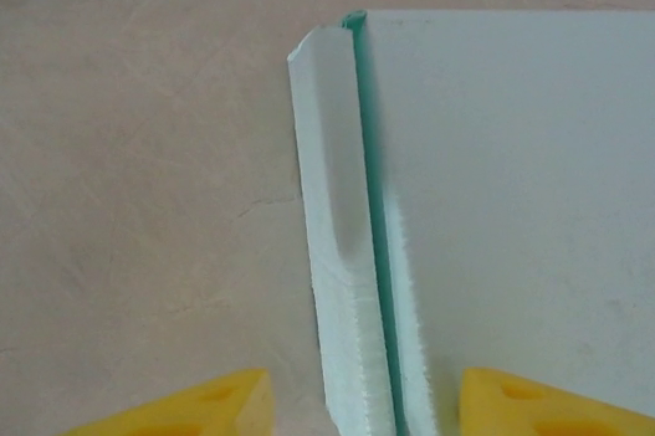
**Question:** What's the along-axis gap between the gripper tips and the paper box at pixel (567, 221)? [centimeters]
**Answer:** 4 cm.

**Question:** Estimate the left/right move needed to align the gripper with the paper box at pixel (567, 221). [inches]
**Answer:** 2 in right.

